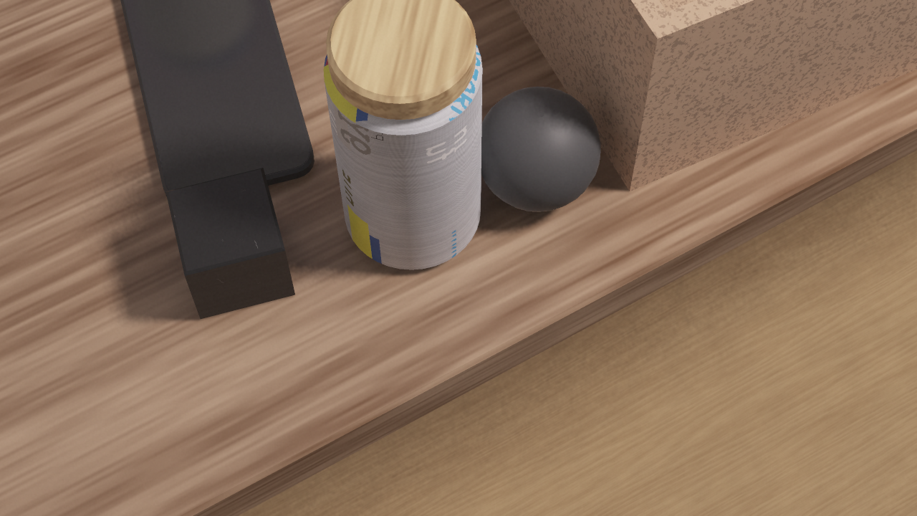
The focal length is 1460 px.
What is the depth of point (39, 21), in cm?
75.8
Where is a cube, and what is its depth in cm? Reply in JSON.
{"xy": [230, 243], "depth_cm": 64.2}
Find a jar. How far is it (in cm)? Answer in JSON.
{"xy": [406, 127], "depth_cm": 58.0}
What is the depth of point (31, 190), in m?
0.709
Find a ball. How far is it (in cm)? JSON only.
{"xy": [539, 149], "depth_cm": 65.4}
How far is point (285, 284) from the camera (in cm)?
66.8
